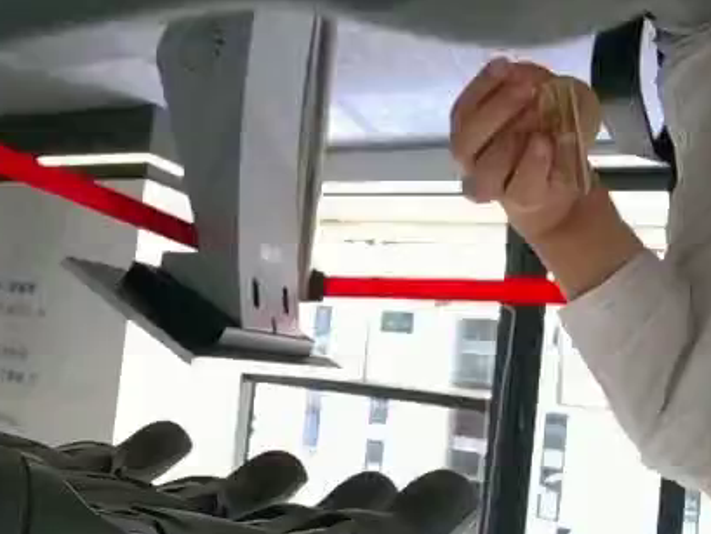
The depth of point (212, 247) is 4 ft.
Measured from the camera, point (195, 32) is 4 ft away.
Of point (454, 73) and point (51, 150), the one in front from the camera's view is point (454, 73).
